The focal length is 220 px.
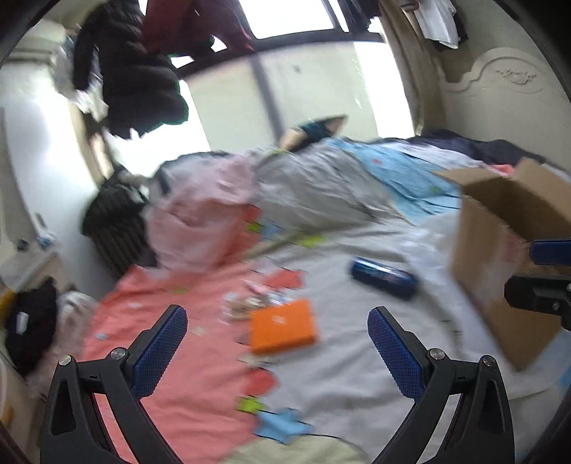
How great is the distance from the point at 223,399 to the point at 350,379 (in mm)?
174

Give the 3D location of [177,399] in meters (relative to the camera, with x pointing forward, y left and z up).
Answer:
(0.253, 0.155, -0.240)

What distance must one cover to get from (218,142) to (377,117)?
3.601 ft

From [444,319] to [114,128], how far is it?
3.819 feet

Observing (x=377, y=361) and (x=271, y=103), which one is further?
(x=271, y=103)

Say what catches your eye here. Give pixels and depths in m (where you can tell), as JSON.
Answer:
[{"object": "dark blue bottle", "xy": [384, 277], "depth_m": 0.328}, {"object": "open cardboard box", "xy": [506, 250]}, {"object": "headboard", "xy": [506, 78]}, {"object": "orange flat box", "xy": [283, 327], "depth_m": 0.313}]

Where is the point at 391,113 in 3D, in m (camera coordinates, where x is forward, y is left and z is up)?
(1.218, -0.818, 0.944)

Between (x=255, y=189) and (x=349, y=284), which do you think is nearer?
(x=349, y=284)

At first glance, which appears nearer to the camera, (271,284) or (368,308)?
(368,308)

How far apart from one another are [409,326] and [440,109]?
5.629 ft

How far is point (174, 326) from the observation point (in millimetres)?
93

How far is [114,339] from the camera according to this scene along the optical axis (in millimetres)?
373

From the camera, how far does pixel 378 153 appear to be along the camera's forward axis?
2.185 ft

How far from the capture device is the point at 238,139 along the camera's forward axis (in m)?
1.247

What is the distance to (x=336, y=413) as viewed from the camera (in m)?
0.199

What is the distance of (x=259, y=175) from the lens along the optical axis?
0.615m

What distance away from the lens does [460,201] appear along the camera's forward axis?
23.1 cm

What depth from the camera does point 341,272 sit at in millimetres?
408
